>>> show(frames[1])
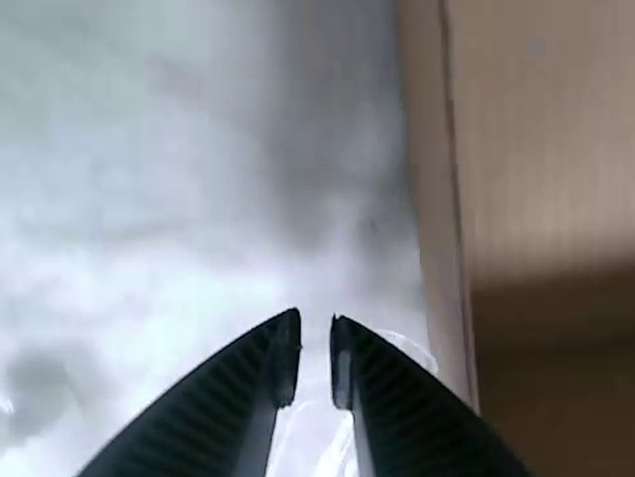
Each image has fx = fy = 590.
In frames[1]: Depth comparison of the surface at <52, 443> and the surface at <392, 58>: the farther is the surface at <52, 443>.
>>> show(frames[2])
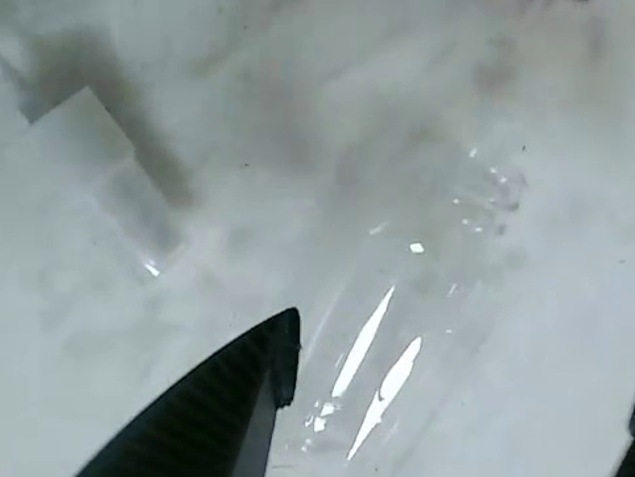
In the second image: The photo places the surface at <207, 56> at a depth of 14.6 centimeters.
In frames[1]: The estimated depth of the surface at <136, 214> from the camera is 15.6 centimeters.
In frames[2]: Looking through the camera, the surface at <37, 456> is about 19.2 centimeters away.
